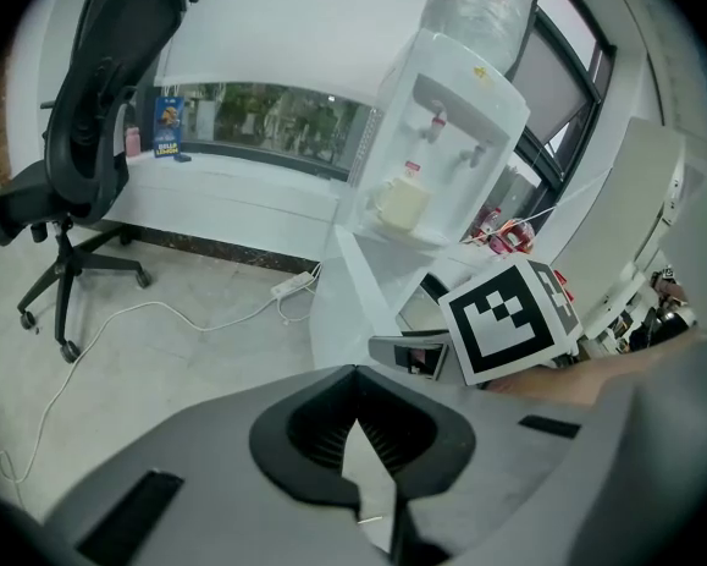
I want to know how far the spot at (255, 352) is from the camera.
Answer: 521 mm
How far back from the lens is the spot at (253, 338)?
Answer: 551 mm
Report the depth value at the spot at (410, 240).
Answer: 402 mm
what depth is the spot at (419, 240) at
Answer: 399 mm
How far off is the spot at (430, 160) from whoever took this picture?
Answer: 333 mm
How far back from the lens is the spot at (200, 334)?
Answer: 487 mm
